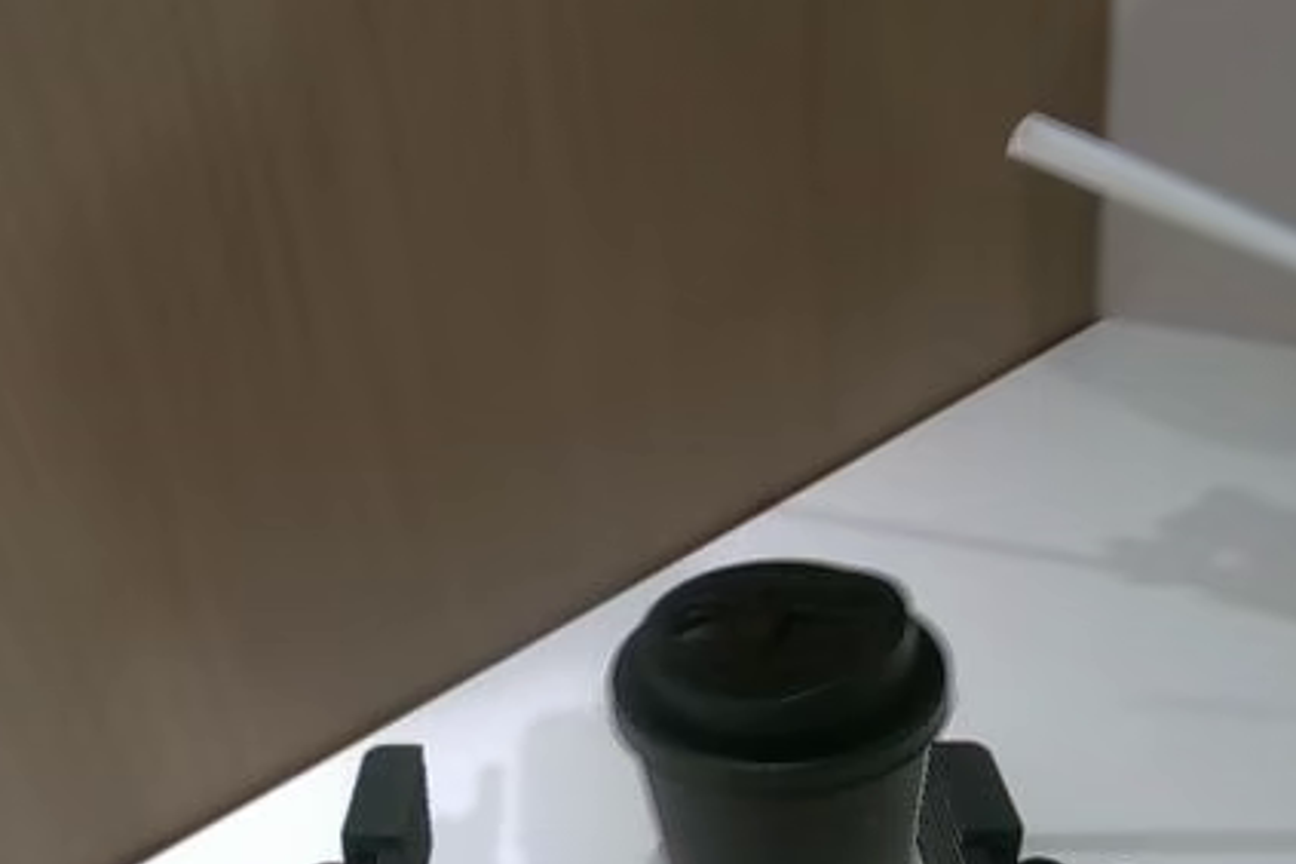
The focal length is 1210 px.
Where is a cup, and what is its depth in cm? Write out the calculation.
Position in the image: (779, 684)
Endpoints: (656, 816), (945, 714)
Span in the image = √((945 - 656)² + (816 - 714)²) = 306 px
Real span ≈ 7.6 cm
Depth = focal length · real span / span in the image = 1210 · 7.6 / 306 = 30.1 cm
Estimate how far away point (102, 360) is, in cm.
36.5
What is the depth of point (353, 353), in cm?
42.7
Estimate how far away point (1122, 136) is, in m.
0.748
